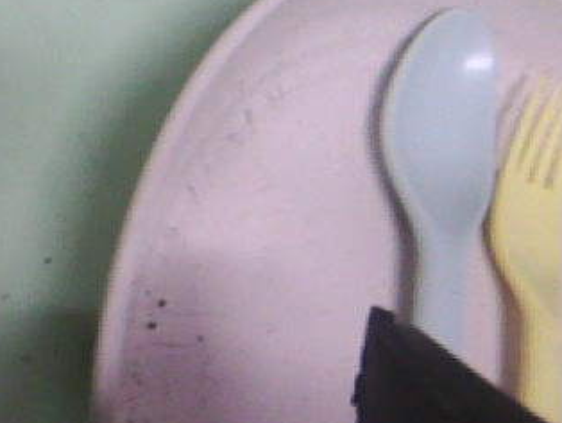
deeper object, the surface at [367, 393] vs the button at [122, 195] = No button in this image
farther from lens, the surface at [546, 411] or the surface at [147, 146] = surface at [546, 411]
yellow fork position in the image = [534, 239]
distance the surface at [468, 384] to the pale blue spoon at [441, 147] (centimeters) = 11.1
